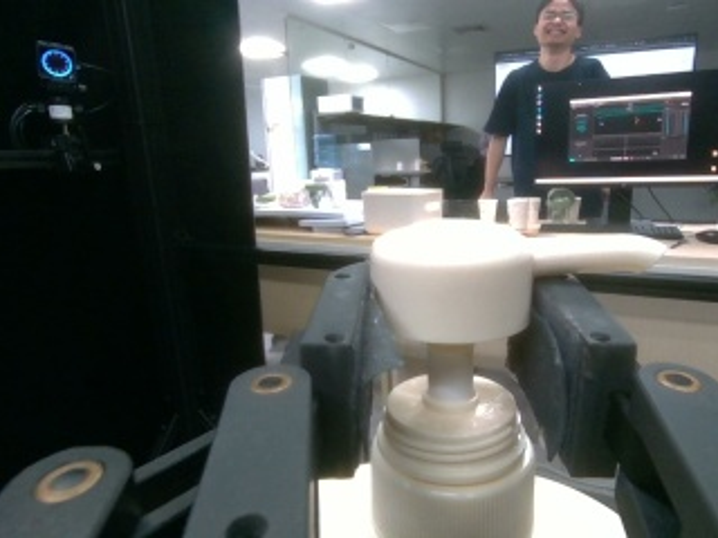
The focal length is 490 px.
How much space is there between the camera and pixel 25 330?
1.190 meters

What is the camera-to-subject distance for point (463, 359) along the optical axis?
89mm

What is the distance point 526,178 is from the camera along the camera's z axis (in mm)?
1816

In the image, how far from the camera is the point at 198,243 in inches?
52.49

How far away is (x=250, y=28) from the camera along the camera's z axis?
4.393 meters

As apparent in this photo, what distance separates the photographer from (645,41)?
4.356m

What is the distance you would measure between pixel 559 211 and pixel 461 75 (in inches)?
140.67

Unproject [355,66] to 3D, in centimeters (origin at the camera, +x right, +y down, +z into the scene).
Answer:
(-2.2, -209.5, 504.5)

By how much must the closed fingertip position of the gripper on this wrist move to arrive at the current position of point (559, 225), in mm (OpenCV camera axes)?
(683, -159, 1534)

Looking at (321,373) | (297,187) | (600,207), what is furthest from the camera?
(297,187)

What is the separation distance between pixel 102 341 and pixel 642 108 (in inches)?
69.88

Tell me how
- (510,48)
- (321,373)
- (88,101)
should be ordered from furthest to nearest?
(510,48) > (88,101) > (321,373)

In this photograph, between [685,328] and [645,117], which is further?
[645,117]

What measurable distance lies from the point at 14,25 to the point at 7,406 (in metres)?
0.835

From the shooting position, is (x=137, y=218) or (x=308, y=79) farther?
(x=308, y=79)

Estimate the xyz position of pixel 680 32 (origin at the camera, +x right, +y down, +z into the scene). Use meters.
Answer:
(3.061, -2.255, 4.345)

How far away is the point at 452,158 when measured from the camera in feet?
16.594

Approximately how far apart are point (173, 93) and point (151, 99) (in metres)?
0.059

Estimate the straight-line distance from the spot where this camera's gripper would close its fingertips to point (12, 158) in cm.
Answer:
125.4

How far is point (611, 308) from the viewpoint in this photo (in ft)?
4.407

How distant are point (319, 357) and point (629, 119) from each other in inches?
71.52

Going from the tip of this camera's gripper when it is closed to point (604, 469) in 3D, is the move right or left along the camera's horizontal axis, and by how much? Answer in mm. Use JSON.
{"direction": "right", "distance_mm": 20}

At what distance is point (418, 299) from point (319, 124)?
497.4 cm

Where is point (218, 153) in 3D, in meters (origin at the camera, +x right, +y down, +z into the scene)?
(-0.354, -0.296, 1.284)

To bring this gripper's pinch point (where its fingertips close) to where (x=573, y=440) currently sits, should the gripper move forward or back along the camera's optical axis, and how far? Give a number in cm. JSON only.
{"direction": "back", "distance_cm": 3.7}

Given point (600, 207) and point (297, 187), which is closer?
point (600, 207)

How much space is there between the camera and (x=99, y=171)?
49.95 inches
